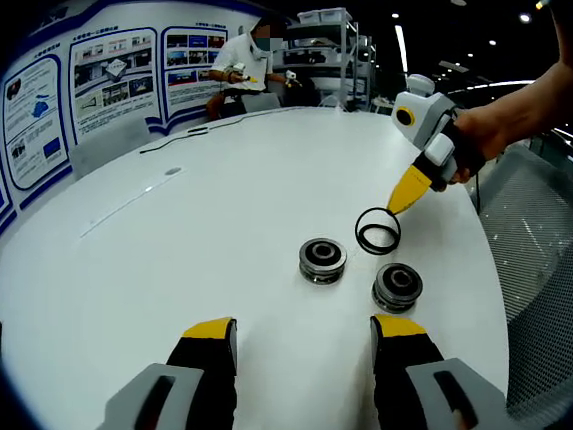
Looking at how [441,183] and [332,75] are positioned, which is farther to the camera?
[332,75]

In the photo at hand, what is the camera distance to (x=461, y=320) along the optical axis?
11.8cm

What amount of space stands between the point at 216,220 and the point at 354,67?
301.6 cm

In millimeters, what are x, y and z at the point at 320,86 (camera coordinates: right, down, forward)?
(412, -1668, 2357)

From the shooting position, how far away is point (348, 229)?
0.235m

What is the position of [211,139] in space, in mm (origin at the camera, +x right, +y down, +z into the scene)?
(-262, -262, 672)

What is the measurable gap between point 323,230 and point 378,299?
10.6cm

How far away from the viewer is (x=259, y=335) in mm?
135

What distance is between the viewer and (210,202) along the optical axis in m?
0.299

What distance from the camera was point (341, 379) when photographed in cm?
10.3

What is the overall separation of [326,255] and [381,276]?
0.051 m

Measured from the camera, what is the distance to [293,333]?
136 millimetres

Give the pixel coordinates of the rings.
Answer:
(358,231)

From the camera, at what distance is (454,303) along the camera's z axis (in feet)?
0.440

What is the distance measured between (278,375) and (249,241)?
0.464 ft

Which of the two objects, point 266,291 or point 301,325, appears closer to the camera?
point 301,325

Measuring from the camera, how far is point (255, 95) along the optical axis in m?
1.403

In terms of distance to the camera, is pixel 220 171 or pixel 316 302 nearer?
pixel 316 302
